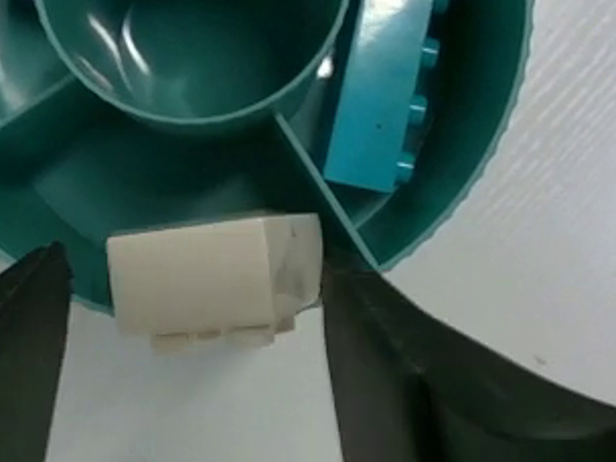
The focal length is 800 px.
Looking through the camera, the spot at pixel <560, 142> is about 275 millimeters away.
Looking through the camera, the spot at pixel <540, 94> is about 273 millimeters away.
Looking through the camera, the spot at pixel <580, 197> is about 276 millimeters away.
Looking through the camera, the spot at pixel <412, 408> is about 85 millimeters away.
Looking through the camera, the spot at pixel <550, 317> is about 278 millimeters away.
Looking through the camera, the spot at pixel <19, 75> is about 237 millimeters away.
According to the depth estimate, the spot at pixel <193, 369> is 270 millimeters from the camera.
